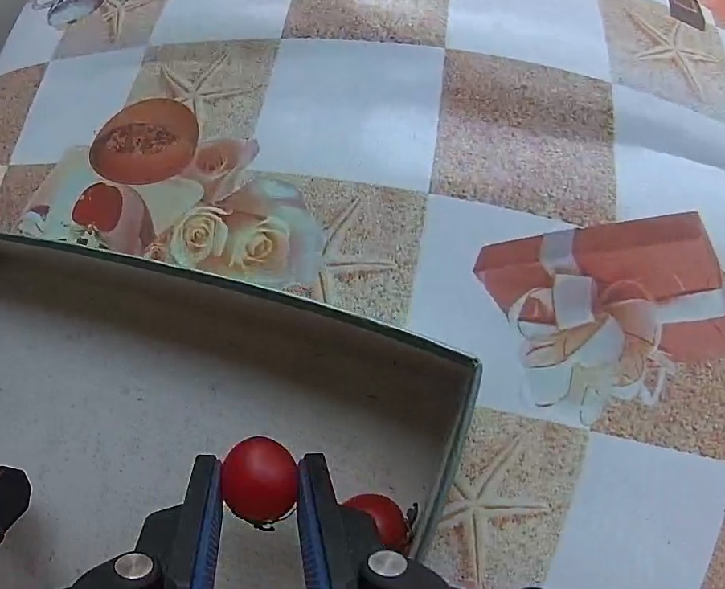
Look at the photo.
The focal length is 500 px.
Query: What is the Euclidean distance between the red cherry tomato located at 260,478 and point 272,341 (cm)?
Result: 5.6
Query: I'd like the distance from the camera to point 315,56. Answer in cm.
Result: 18.1
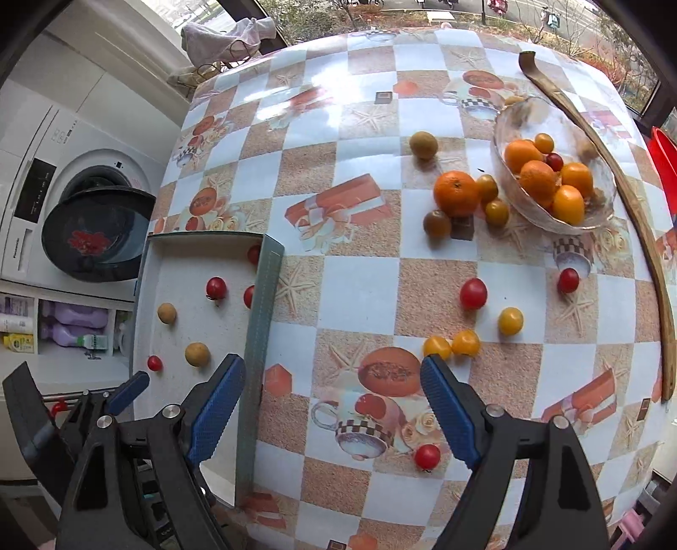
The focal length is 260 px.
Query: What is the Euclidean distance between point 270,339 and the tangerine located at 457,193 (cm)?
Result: 20.6
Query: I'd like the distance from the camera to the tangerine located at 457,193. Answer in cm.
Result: 17.1
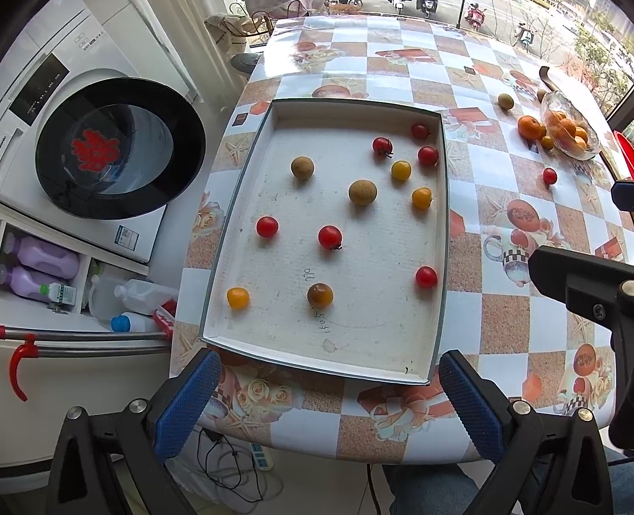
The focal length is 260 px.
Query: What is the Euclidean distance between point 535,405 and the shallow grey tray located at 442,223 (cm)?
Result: 23.1
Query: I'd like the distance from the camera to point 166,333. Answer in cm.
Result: 58.5
